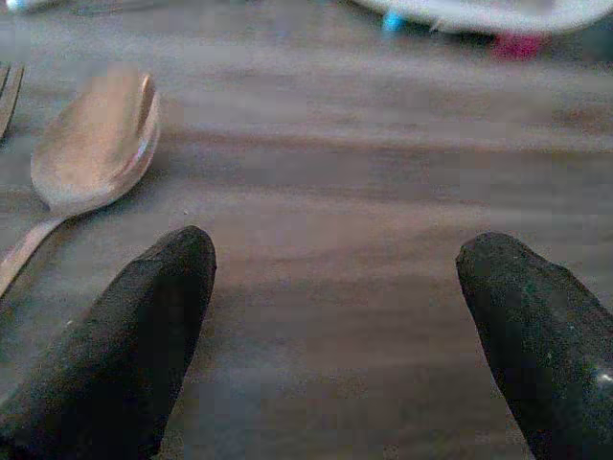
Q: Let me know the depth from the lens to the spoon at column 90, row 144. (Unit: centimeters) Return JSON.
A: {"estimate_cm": 13.2}
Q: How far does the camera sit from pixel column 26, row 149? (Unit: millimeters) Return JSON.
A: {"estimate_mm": 141}
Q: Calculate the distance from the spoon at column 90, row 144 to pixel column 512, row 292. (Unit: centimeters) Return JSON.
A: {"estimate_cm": 13.4}
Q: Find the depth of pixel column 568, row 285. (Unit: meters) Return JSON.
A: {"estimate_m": 0.070}
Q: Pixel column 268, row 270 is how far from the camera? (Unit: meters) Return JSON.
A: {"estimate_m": 0.116}
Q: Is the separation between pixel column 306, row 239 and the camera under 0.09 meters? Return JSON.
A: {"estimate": false}
